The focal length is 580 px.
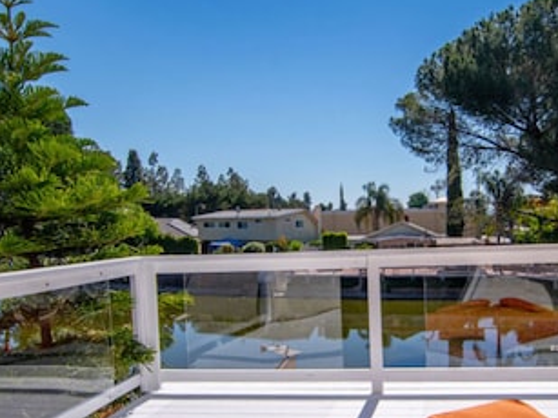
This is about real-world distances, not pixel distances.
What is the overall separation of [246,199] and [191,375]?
53028 millimetres

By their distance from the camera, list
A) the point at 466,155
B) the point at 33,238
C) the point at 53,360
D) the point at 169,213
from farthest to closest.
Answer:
the point at 169,213 > the point at 466,155 > the point at 33,238 > the point at 53,360

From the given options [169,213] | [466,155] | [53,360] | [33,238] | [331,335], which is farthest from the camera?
[169,213]

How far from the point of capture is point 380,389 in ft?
11.8

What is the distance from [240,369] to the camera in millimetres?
3989

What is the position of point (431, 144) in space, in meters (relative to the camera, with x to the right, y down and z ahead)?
(4.96, -2.07, 18.46)

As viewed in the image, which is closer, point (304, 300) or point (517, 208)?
point (304, 300)

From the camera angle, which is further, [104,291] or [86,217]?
[86,217]

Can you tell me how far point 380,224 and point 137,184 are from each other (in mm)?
41731

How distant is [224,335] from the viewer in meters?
4.04

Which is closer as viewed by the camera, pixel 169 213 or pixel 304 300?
pixel 304 300

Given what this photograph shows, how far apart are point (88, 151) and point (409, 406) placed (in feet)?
16.6

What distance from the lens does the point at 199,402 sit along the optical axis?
11.9ft

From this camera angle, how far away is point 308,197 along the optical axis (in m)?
64.2

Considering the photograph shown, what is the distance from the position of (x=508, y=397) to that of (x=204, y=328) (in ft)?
6.72

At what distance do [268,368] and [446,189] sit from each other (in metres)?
17.9

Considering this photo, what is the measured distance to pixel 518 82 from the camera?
642 inches

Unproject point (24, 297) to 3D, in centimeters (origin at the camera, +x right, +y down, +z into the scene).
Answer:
(-118, 42, 292)

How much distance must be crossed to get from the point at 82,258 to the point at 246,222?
3876 cm

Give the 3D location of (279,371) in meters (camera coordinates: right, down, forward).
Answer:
(0.01, 1.11, 3.94)

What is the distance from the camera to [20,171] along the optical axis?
20.6 ft

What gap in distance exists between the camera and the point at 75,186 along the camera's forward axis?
646cm

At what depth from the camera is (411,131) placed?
61.9 ft
